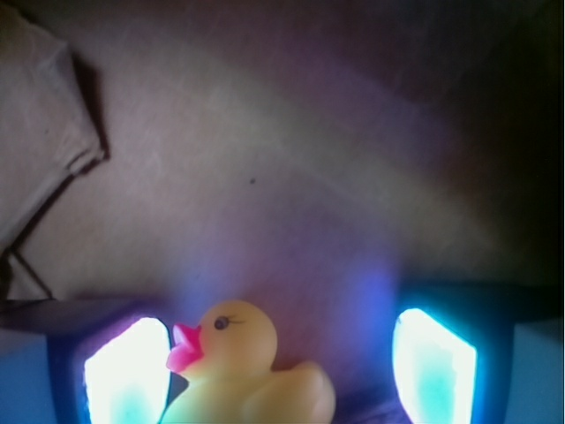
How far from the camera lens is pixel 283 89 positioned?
2.80 inches

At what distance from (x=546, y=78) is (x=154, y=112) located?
108 mm

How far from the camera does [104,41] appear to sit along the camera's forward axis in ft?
0.23

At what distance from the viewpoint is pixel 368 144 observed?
72 mm

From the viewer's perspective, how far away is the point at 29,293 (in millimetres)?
75

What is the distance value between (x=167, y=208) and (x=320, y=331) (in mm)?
52

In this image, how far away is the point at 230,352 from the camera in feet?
0.23

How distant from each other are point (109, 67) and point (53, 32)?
2.0 cm

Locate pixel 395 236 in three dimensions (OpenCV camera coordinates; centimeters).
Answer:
(3.3, 0.5, 7.5)

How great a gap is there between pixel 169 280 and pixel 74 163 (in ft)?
0.13

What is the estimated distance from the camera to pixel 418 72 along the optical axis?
0.235 ft

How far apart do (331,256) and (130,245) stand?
52mm

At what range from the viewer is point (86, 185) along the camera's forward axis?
0.07 metres

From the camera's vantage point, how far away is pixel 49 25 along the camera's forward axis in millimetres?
69

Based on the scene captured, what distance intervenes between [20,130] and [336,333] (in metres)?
0.10

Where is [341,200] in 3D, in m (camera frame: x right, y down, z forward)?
(0.018, -0.004, 0.074)

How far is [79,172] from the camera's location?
0.07m

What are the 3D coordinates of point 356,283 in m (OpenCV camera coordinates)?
(0.023, 0.018, 0.076)
